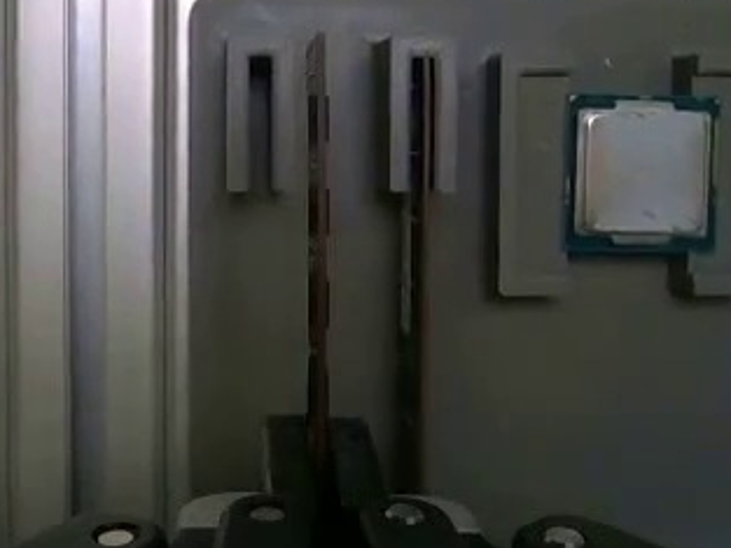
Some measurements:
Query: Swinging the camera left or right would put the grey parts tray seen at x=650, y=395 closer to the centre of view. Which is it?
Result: Right
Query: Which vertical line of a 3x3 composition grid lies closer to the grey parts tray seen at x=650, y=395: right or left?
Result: Right
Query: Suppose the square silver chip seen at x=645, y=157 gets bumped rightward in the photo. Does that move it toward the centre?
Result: No
